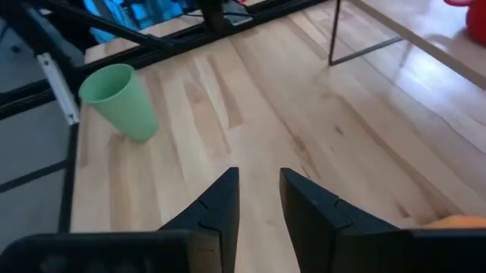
Query: Can I get the width of the green cup?
Result: ~7.7 centimetres
Query: Report the depth value at the green cup.
Result: ~38.0 centimetres
